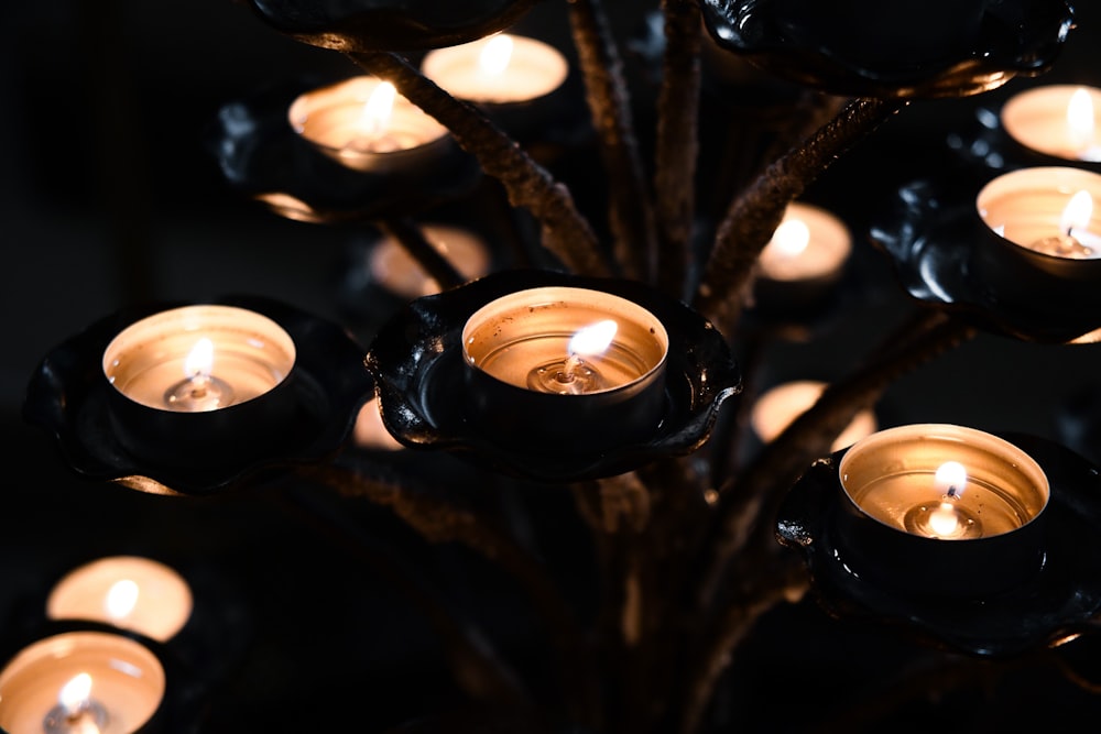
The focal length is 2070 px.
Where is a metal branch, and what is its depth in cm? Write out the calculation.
Pixel: (818, 436)
Endpoints: (699, 601), (941, 313)
Span in pixels = √((941 − 699)² + (601 − 313)²) = 376 px
Real span ≈ 7.8 cm
Distance from the camera = focal length × real span / span in pixels = 2070 × 7.8 / 376 = 42.9 cm
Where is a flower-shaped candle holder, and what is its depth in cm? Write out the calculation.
Pixel: (535, 357)
Endpoints: (367, 363), (740, 380)
Span in pixels = √((740 − 367)² + (380 − 363)²) = 373 px
Real span ≈ 6.7 cm
Distance from the camera = focal length × real span / span in pixels = 2070 × 6.7 / 373 = 37.2 cm
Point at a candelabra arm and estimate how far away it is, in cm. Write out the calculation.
Pixel: (498, 554)
Endpoints: (330, 463), (599, 712)
Span in pixels = √((599 − 330)² + (712 − 463)²) = 367 px
Real span ≈ 7.8 cm
Distance from the camera = focal length × real span / span in pixels = 2070 × 7.8 / 367 = 44.0 cm
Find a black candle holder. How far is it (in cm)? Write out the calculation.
Pixel: (456, 416)
Endpoints: (370, 370), (733, 393)
Span in pixels = √((733 − 370)² + (393 − 370)²) = 364 px
Real span ≈ 6.4 cm
Distance from the camera = focal length × real span / span in pixels = 2070 × 6.4 / 364 = 36.4 cm
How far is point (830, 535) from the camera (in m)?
0.371
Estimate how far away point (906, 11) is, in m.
0.335
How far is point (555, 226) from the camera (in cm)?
39.7
